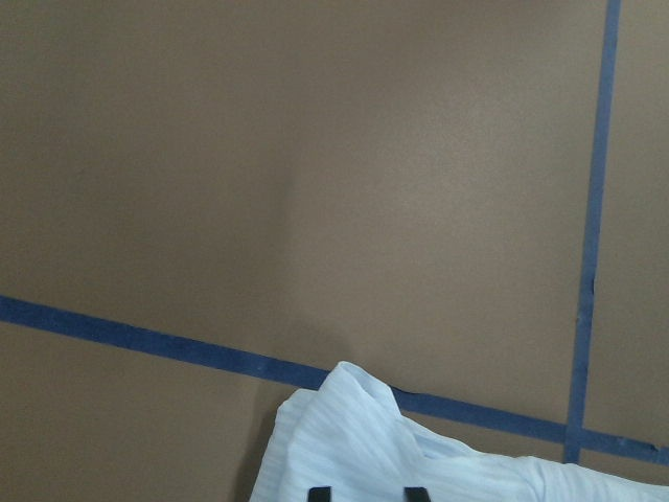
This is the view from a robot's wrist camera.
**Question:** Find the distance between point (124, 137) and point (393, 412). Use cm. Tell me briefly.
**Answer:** Best guess: 17.2 cm.

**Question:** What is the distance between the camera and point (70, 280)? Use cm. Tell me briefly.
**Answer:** I'd estimate 20.4 cm.

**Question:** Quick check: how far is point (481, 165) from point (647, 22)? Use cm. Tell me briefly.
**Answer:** roughly 16.5 cm

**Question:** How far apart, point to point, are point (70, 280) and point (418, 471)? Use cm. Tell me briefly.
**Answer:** Roughly 16.9 cm.

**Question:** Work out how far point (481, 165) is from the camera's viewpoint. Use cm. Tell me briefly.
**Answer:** Roughly 26.1 cm from the viewpoint.

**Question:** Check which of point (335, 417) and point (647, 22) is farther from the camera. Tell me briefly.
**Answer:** The more distant is point (647, 22).

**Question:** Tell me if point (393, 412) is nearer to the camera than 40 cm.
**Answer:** Yes

